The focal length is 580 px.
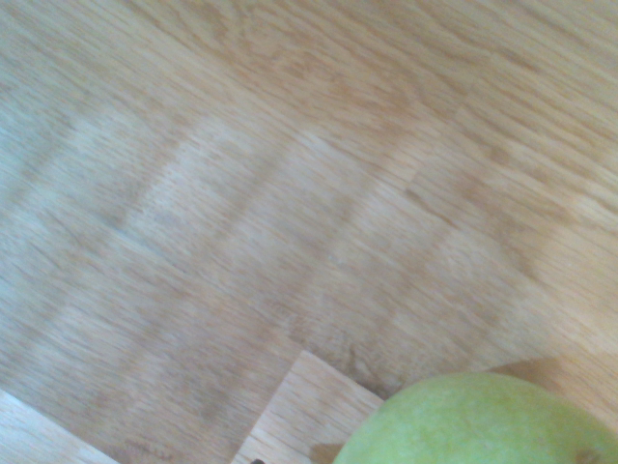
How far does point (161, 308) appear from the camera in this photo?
15.4 centimetres

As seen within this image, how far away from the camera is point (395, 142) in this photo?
16.0cm

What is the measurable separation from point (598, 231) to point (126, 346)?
131mm

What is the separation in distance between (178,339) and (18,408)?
0.142 feet

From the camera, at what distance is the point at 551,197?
0.16m

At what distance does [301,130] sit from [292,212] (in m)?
0.02

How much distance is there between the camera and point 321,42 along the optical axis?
16.0 centimetres

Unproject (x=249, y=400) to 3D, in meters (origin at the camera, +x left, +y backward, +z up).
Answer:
(0.016, -0.155, -0.046)

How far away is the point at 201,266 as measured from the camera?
15.5 centimetres

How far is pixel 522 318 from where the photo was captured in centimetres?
16.1

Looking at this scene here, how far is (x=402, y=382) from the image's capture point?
15.7 cm

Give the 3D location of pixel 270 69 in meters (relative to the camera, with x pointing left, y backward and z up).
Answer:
(0.011, -0.158, 0.042)

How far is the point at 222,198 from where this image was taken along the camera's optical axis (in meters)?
0.16

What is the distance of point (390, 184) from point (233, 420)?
0.248ft

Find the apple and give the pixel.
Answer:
[481, 421]
